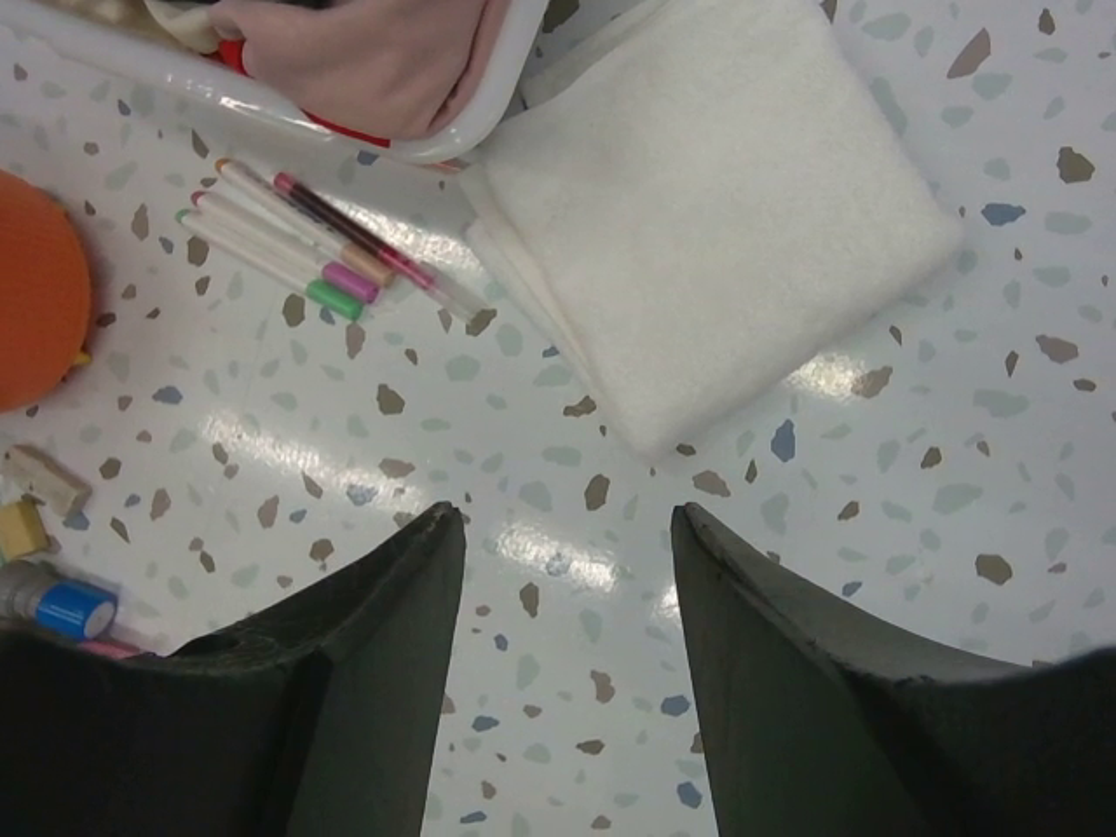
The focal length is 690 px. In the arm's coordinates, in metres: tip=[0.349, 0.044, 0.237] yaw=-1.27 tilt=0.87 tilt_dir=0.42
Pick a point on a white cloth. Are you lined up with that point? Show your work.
White cloth: at (710, 204)
Going straight down, the gripper lands at: (629, 454)
Gap right in the picture ≈ 0.041 m
Gap up in the picture ≈ 0.121 m
Picture right, in the arm's axes = (cos(yaw), sin(yaw)) = (cos(-1.27), sin(-1.27)) = (0.296, -0.955)
Picture up, in the arm's axes = (-sin(yaw), cos(yaw)) = (0.955, 0.296)
Move = gap right * picture right + gap up * picture up = 0.041 * (0.296, -0.955) + 0.121 * (0.955, 0.296) = (0.128, -0.003) m
Goal = tip + move = (0.349, 0.044) + (0.128, -0.003) = (0.477, 0.041) m
Distance to move = sqrt(0.128^2 + (-0.003)^2) = 0.128 m
Lined up (within 0.02 m)? 0.128 >= 0.02, so no
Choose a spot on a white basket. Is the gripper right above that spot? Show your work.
White basket: at (192, 77)
Going straight down, the gripper lands at: (629, 454)
Gap right in the picture ≈ -0.176 m
Gap up in the picture ≈ 0.162 m
Picture right, in the arm's axes = (cos(yaw), sin(yaw)) = (cos(-1.27), sin(-1.27)) = (0.296, -0.955)
Picture up, in the arm's axes = (-sin(yaw), cos(yaw)) = (0.955, 0.296)
Move = gap right * picture right + gap up * picture up = -0.176 * (0.296, -0.955) + 0.162 * (0.955, 0.296) = (0.103, 0.216) m
Goal = tip + move = (0.349, 0.044) + (0.103, 0.216) = (0.452, 0.260) m
Distance to move = sqrt(0.103^2 + 0.216^2) = 0.239 m
Lined up (within 0.02 m)? 0.239 >= 0.02, so no
